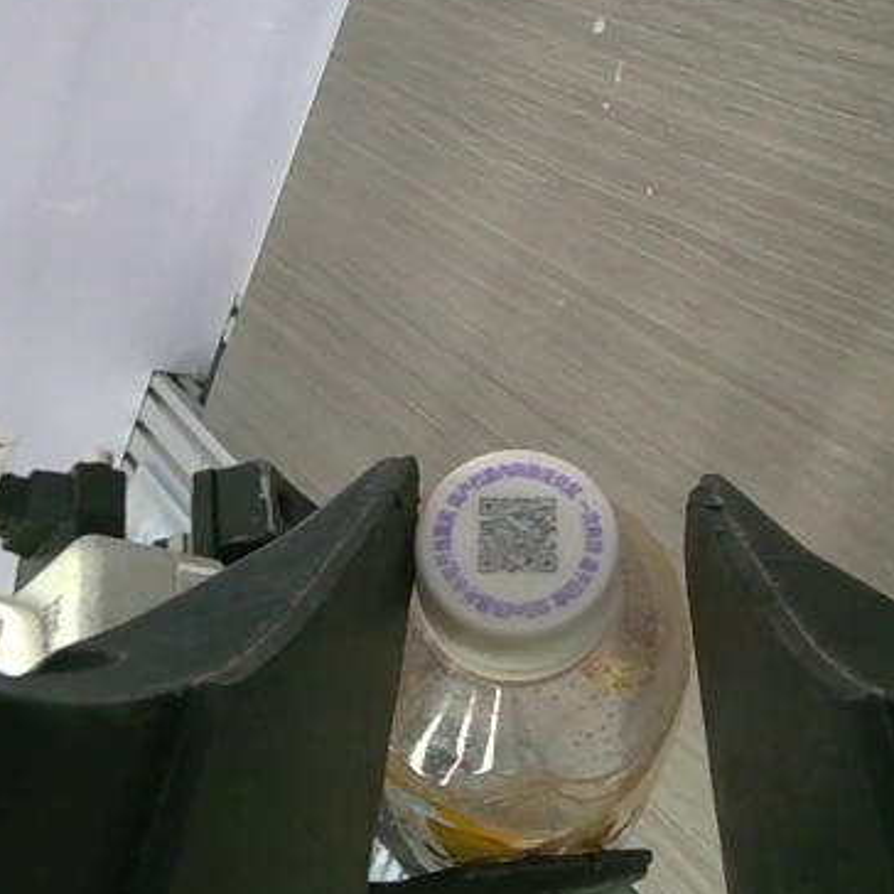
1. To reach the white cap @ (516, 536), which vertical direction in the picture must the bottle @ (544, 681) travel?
up
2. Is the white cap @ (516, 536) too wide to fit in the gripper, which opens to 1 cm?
yes
